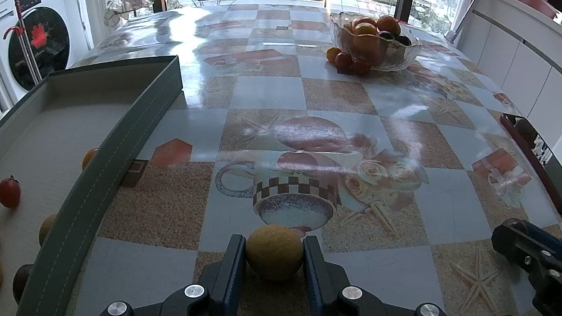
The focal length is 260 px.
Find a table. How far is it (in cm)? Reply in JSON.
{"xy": [377, 260], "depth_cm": 12.7}
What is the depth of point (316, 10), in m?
0.483
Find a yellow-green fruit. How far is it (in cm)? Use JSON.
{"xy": [274, 257], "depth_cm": 10.6}
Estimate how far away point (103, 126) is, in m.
0.193
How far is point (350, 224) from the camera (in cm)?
14.1
